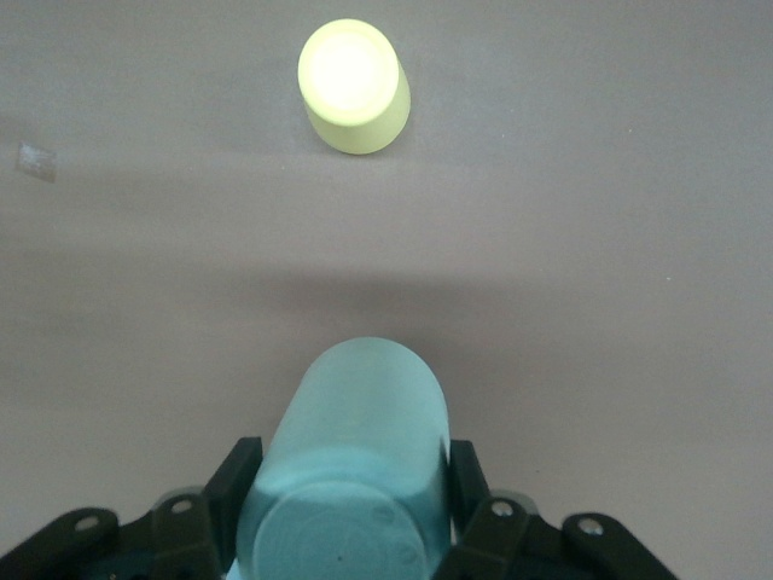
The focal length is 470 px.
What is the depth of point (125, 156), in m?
0.345
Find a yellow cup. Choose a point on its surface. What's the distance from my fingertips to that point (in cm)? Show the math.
Where the fingertips would meet: at (358, 462), depth ≈ 16.4 cm
Yellow cup: at (353, 81), depth ≈ 25.9 cm
Ahead = object depth - fingertip depth = 25.9 - 16.4 = 9.5 cm
Right of the fingertips ≈ -0.9 cm
Down from the fingertips ≈ -17.7 cm
Total distance = sqrt(ahead^2 + right^2 + down^2) = sqrt(9.5^2 + (-0.9)^2 + (-17.7)^2) = 20.1 cm
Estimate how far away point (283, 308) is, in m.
0.369
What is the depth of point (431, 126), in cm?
34.0
